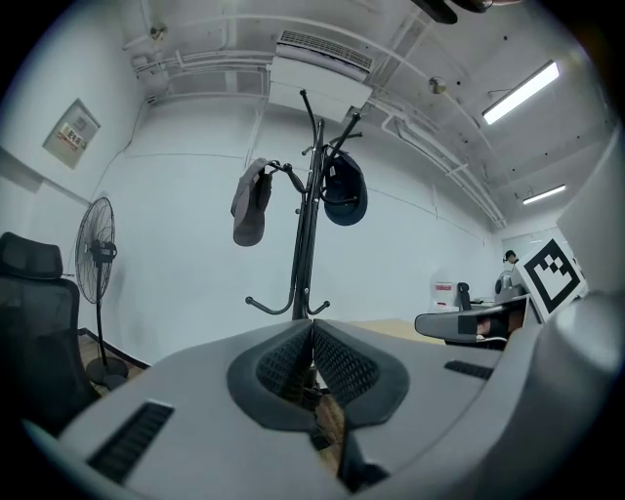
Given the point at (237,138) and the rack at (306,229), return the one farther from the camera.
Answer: The point at (237,138).
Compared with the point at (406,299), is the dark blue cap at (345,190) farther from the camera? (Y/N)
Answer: N.
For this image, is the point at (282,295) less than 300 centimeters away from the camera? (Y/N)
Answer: Y.
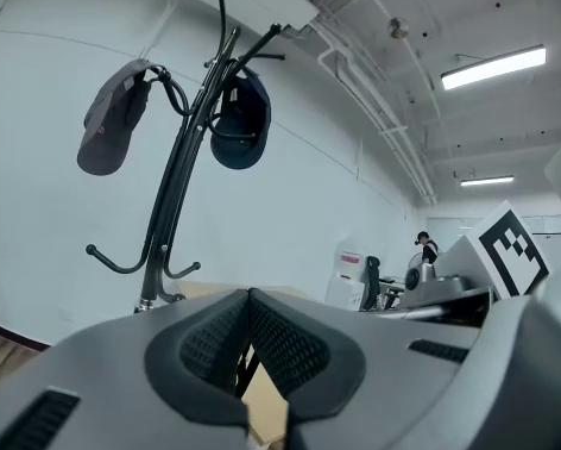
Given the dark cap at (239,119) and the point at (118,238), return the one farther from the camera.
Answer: The point at (118,238).
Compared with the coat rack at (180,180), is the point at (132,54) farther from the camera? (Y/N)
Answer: Y.
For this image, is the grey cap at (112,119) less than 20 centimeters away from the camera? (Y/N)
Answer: N.
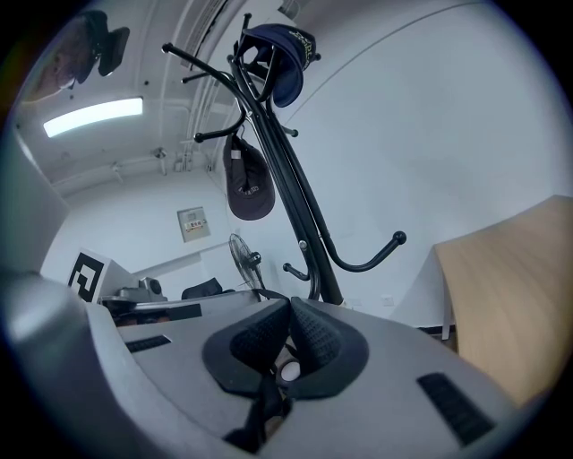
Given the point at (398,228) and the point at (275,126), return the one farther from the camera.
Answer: The point at (398,228).
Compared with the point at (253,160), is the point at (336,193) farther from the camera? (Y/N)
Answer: Y.
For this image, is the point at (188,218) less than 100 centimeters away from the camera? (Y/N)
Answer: N.
